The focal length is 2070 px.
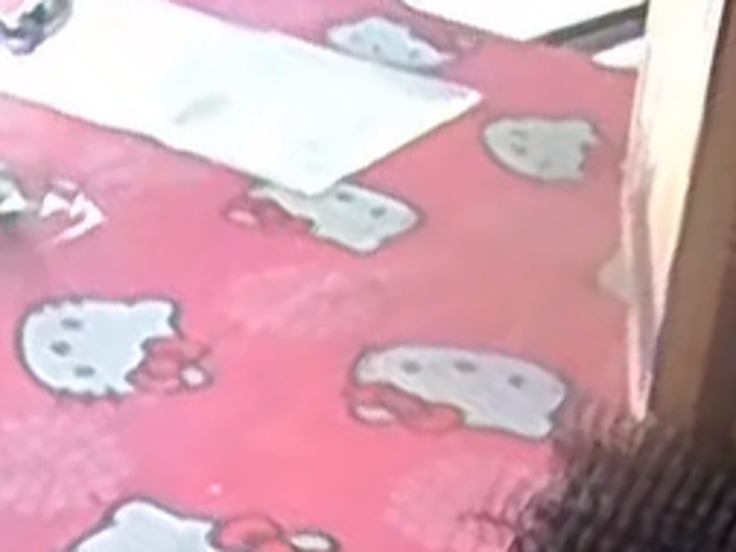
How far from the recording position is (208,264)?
34.08 inches

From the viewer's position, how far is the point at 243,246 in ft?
2.927

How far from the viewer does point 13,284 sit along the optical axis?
0.849 metres

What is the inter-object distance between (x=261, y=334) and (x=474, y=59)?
38.4cm

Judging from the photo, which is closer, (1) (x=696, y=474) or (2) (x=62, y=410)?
(1) (x=696, y=474)

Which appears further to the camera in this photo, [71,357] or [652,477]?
[71,357]

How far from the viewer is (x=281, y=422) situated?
0.748 metres

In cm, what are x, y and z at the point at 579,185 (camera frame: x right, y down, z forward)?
(10.1, -4.4, 101.0)

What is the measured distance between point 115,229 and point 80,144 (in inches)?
4.00

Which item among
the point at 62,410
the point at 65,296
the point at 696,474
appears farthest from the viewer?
the point at 65,296

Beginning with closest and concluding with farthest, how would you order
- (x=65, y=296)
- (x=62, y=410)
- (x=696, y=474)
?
(x=696, y=474) < (x=62, y=410) < (x=65, y=296)

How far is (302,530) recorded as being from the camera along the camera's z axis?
2.247 feet

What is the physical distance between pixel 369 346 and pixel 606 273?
134 millimetres

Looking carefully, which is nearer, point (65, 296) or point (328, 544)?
point (328, 544)

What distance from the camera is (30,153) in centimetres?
96.8

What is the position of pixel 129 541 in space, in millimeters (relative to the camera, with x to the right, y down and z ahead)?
(-76, 86, 665)

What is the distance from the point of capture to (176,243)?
89.1 cm

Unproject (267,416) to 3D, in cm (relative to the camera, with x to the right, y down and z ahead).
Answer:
(-3.6, 5.1, 75.2)

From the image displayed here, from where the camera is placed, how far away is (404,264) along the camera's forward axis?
0.890 meters

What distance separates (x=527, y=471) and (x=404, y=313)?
142mm

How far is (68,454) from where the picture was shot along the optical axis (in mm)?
711

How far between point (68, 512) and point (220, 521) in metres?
0.051

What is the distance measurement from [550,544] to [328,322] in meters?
0.214
